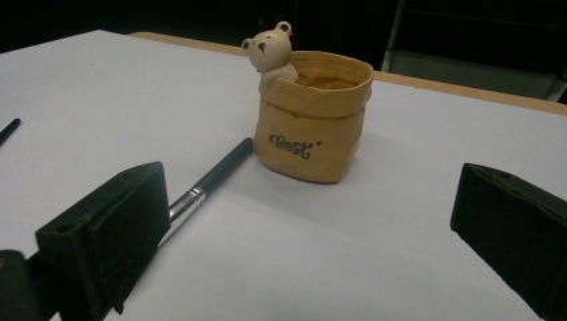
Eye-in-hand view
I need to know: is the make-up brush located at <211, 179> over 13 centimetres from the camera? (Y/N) Y
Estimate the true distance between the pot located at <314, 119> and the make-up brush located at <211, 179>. approximately 8.5 centimetres
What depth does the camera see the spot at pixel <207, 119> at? approximately 30.0 centimetres
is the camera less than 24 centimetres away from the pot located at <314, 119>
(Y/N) Y
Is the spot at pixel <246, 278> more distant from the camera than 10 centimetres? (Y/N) Y
